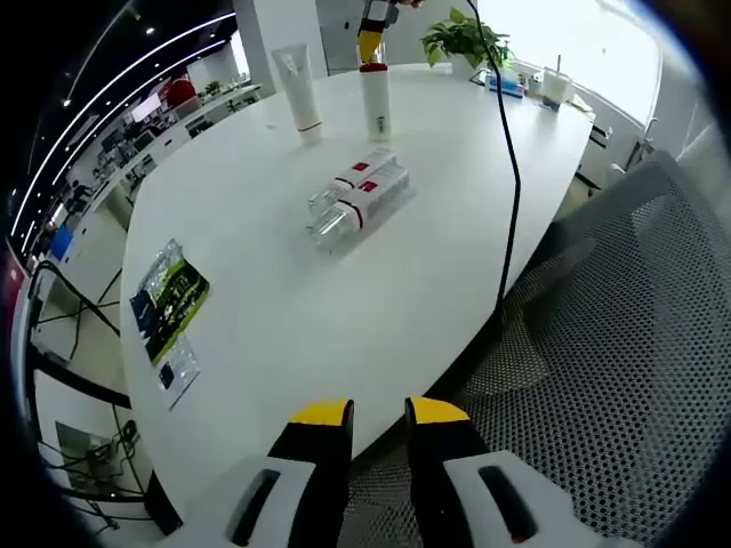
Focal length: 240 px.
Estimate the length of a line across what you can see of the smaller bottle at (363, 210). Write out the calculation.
Physical size ≈ 3.5 cm
Edges: (349, 191), (371, 221)
Size in pixels = sqrt((371 - 349)^2 + (221 - 191)^2) = 37 px
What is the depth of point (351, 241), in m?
0.218
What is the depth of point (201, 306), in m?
0.197
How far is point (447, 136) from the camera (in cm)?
32.6
